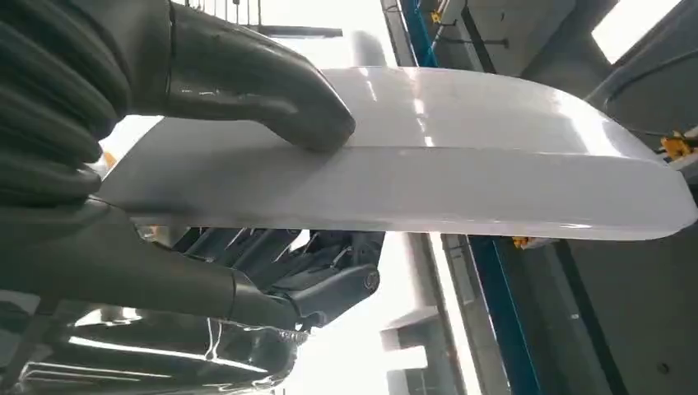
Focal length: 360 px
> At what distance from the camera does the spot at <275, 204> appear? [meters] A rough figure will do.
Approximately 0.11 meters.
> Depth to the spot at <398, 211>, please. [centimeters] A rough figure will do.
Depth: 11 centimeters.
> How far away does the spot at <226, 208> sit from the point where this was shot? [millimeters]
Looks like 109 millimeters.
